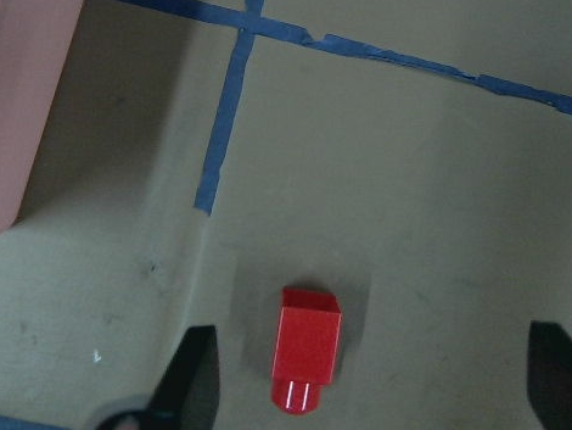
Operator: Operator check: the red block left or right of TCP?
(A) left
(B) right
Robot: A
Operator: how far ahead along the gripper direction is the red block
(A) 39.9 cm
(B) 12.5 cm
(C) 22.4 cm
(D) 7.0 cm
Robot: B
